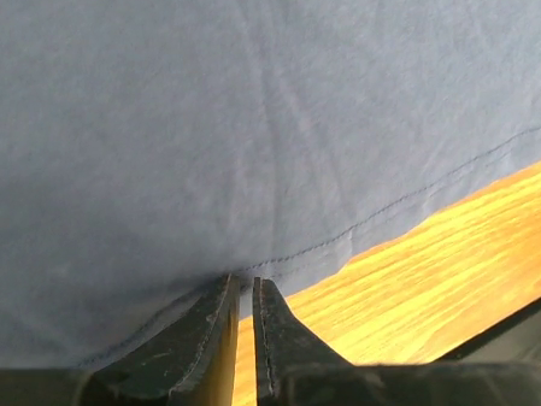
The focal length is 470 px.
Q1. Depth estimate for the spot at 398,316, please.
(A) 0.222 m
(B) 0.484 m
(C) 1.056 m
A1. (A) 0.222 m

Q2. What depth does the camera see the spot at 224,309 at?
(A) 0.276 m
(B) 0.182 m
(C) 0.079 m
(D) 0.120 m
A2. (D) 0.120 m

Q3. Can you tell how far the spot at 531,219 is from the camera?
(A) 0.457 m
(B) 0.250 m
A3. (B) 0.250 m

Q4. Does the spot at 387,180 or the spot at 83,101 sit farther from the camera?
(A) the spot at 387,180
(B) the spot at 83,101
A4. (A) the spot at 387,180

Q5. Depth estimate for the spot at 125,82, please.
(A) 0.060 m
(B) 0.107 m
A5. (B) 0.107 m

Q6. The spot at 231,228 is how far from the camera?
(A) 0.076 m
(B) 0.264 m
(C) 0.141 m
A6. (C) 0.141 m

Q7. Now find how far the spot at 398,316 is from the spot at 387,180.
(A) 0.022 m
(B) 0.083 m
(C) 0.035 m
(D) 0.054 m
A7. (B) 0.083 m

